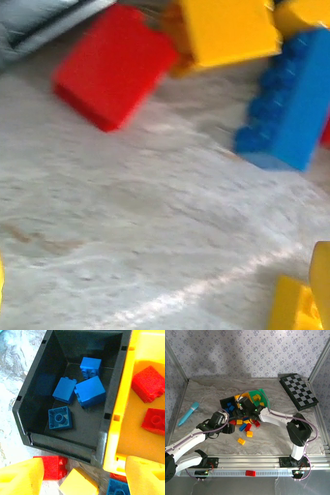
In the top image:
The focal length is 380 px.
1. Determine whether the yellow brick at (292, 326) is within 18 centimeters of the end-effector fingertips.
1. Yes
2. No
1
